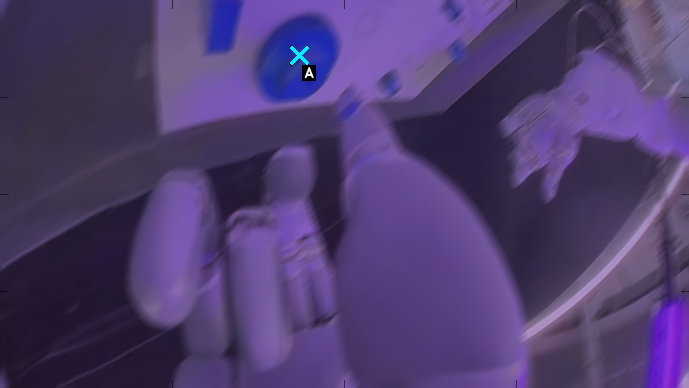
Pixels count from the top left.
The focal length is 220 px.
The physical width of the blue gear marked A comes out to 58 millimeters.
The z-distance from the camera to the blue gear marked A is 122 millimeters.
